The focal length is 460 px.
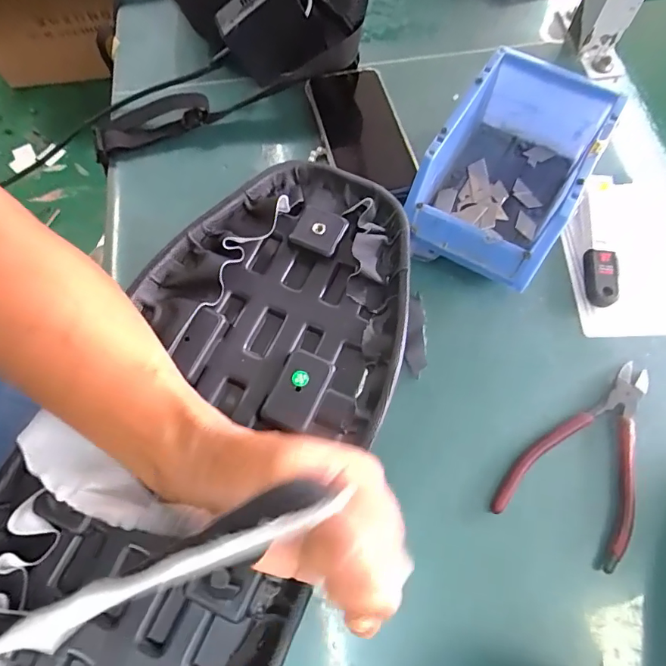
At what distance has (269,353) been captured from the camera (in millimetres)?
305

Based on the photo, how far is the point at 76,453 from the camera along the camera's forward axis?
0.263m

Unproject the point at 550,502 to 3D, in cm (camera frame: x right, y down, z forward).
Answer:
(15.9, 12.4, 33.8)

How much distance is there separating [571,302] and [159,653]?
1.265 ft

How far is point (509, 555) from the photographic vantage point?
333 mm

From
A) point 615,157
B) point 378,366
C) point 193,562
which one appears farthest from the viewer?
point 615,157

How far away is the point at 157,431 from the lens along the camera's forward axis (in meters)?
0.220

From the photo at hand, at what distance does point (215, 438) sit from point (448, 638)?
24.7 cm

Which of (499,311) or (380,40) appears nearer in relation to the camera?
(499,311)

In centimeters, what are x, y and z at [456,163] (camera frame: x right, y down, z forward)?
(12.0, -16.5, 44.9)

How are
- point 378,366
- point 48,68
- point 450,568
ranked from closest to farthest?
point 378,366 → point 450,568 → point 48,68

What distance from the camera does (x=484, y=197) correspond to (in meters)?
0.436

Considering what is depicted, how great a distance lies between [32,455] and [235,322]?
0.457ft

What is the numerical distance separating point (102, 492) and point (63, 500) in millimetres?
19

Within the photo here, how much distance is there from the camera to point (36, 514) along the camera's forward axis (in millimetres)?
257

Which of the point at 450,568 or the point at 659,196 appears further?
the point at 659,196

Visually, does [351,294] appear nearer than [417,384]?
Yes

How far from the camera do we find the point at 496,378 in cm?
37.2

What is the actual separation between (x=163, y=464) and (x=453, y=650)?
25.5cm

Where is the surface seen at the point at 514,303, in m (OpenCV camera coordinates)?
(0.155, -0.025, 0.396)

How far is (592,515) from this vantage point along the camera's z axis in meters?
0.334

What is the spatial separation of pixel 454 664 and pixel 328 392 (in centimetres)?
21.3

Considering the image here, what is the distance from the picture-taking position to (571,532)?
1.085 ft
